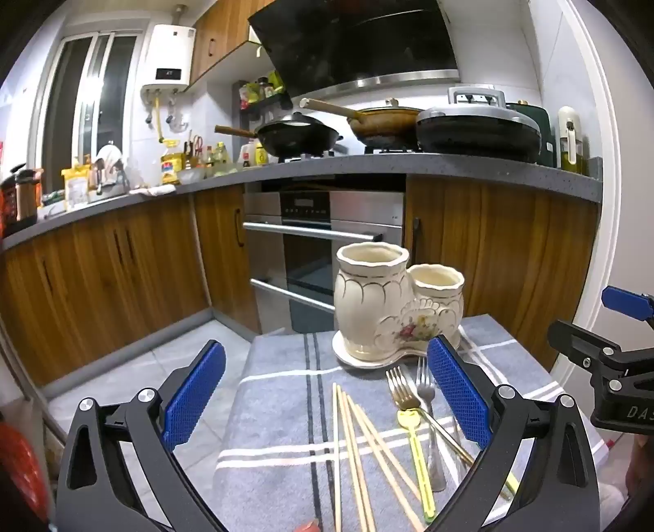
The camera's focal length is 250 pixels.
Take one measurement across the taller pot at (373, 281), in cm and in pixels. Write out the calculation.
Actual span ≈ 15.0 cm
Opposite edges: (372, 243), (375, 360)
Span in pixels = √((375 - 372)² + (360 - 243)²) = 117 px
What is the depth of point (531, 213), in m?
0.357
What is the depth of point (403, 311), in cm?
27.5
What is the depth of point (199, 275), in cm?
124.5
